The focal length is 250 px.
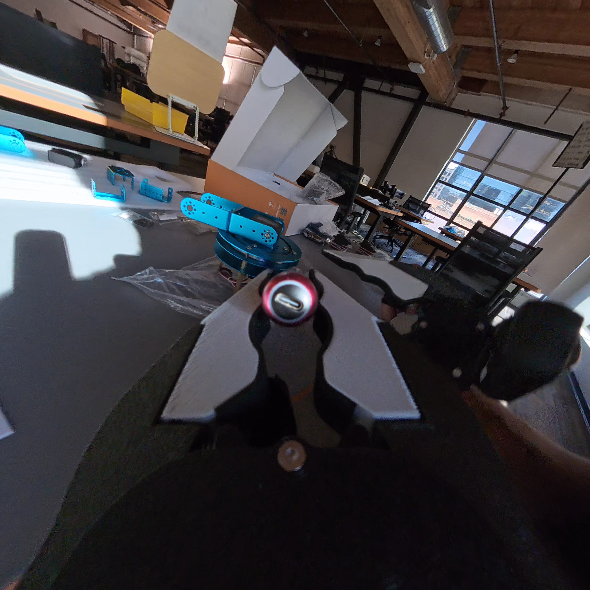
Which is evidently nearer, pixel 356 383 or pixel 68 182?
pixel 356 383

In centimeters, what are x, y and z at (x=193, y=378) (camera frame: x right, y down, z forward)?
(-3.0, 2.4, 7.2)

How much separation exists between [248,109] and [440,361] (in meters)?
0.649

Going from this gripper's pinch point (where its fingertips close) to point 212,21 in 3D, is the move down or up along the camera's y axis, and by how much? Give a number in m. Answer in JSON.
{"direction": "up", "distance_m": 1.156}

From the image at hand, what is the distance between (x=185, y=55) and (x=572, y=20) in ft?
15.712

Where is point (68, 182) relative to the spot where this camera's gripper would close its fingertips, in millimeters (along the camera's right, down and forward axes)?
(-392, -181, 275)

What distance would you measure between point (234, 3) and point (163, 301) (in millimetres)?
1483

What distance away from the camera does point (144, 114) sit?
1319mm

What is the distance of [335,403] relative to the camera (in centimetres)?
7.0

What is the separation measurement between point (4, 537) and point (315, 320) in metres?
0.180

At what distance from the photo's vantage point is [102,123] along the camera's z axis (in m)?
1.022

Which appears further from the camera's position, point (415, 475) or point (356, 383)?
point (356, 383)

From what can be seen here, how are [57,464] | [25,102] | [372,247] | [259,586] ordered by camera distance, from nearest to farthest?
1. [259,586]
2. [57,464]
3. [372,247]
4. [25,102]

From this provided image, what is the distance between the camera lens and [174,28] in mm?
1011

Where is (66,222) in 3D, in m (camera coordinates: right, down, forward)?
(-0.312, -0.099, 0.338)

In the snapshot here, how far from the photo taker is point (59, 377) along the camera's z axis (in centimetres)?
18.1

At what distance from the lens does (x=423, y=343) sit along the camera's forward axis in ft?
0.673

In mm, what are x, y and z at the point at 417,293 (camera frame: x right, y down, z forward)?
(108, -2, 219)

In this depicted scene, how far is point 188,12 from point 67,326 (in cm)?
141.6

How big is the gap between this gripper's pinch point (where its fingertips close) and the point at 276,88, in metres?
0.564

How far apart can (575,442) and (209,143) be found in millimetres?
5489

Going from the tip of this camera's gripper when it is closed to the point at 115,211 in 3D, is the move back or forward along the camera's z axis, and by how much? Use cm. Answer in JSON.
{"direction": "forward", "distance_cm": 25.8}

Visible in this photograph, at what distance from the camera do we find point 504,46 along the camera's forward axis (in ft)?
11.472

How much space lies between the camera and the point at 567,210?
14.636 ft

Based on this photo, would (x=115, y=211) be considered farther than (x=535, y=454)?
Yes

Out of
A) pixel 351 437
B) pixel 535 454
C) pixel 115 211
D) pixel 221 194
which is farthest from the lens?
pixel 221 194

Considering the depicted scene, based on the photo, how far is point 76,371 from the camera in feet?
0.619
